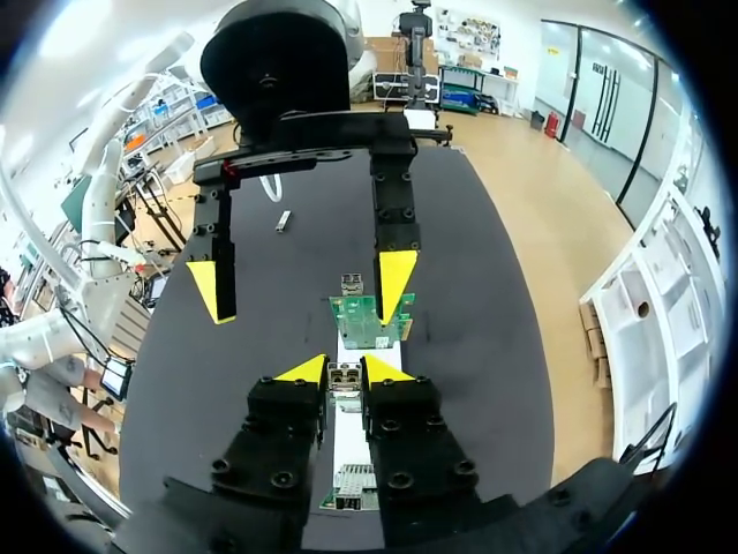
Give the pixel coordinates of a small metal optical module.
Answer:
(343,376)

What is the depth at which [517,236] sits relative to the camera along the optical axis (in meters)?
1.34

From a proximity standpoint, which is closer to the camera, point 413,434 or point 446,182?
point 413,434

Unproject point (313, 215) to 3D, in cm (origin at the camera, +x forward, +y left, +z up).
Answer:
(46.2, 8.0, 10.5)

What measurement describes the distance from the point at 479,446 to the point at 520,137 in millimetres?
3477

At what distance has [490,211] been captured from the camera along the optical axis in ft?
1.41

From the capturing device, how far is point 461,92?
257.3cm

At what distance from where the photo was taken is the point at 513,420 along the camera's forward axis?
21.2 cm

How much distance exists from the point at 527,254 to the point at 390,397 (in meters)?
1.60

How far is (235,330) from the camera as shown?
0.33m

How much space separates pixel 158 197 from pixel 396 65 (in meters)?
3.48

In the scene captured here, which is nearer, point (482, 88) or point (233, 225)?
point (233, 225)

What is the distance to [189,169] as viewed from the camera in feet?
7.79

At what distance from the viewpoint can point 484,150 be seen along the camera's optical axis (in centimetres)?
203.3

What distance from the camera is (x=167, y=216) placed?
122.7 centimetres

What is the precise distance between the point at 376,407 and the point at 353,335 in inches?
6.41

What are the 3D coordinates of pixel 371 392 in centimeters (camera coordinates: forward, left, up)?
(8.0, -0.6, -4.5)

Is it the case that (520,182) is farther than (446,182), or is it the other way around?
(520,182)
